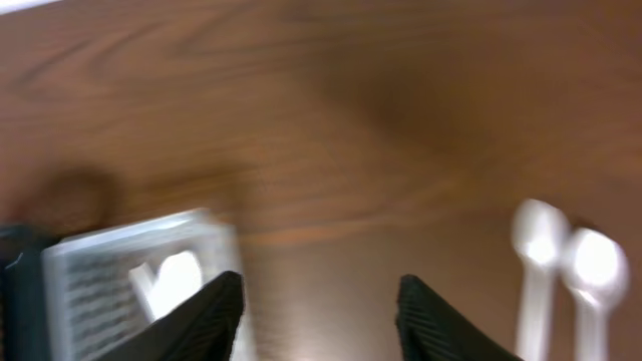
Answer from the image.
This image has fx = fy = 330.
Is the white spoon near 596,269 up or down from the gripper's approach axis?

down

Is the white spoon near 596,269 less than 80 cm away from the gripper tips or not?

yes

